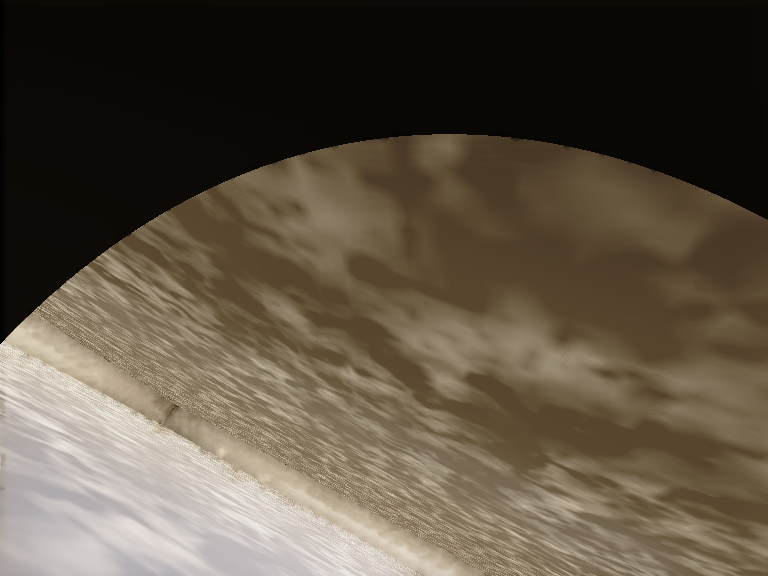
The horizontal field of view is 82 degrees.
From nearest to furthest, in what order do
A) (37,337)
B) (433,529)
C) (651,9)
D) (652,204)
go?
(651,9) → (652,204) → (433,529) → (37,337)

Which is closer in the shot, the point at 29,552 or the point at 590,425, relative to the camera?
the point at 29,552

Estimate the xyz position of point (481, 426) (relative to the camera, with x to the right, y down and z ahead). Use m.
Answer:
(0.058, 0.083, 0.265)

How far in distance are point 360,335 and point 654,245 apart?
0.513 ft

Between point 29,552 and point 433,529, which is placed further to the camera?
point 433,529

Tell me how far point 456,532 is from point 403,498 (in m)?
0.168

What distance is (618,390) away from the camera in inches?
6.24

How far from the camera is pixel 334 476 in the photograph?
123.5cm

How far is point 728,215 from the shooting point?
0.283ft

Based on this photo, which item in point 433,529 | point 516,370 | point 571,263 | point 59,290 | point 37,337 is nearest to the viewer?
point 571,263

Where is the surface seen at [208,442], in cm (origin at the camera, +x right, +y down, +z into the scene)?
(-89.8, 79.0, 226.2)

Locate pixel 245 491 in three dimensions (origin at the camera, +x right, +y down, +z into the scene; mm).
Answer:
(-239, 352, 764)

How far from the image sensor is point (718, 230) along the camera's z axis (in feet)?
0.295

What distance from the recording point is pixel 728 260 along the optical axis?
0.310 feet

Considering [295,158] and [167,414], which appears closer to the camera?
[295,158]

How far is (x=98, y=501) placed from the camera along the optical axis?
18.1 centimetres

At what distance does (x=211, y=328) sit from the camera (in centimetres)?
39.0

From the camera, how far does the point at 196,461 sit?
0.831 meters

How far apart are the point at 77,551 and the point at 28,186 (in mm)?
144

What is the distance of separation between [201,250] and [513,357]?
0.558ft

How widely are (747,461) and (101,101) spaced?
21.0cm

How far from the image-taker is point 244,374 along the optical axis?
1.681 feet

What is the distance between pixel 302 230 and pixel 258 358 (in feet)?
0.859
